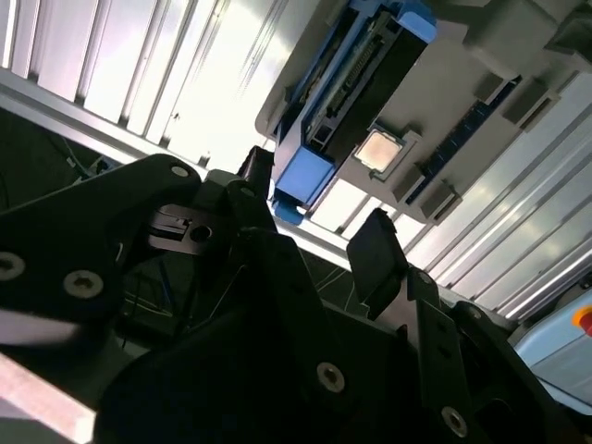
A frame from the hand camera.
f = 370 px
[request] The spot at pixel (232, 127): less than 60 centimetres from camera? Return a boolean.
[reply] True
[request] I need the actual distance from the spot at pixel (394, 141) to the spot at pixel (163, 318), not the on-screen one. A rough figure will do. Spell it out.
[reply] One hundred fifty-four centimetres.
[request] Which one's further back, the spot at pixel (394, 141) or the spot at pixel (363, 323)?
[reply] The spot at pixel (394, 141).
[request] Between the spot at pixel (80, 277) and the spot at pixel (163, 318), which is further from where the shot was taken?
[reply] The spot at pixel (163, 318).
[request] The spot at pixel (112, 280) vs the spot at pixel (518, 165): is the first one farther from the camera? Return a boolean.
[reply] False
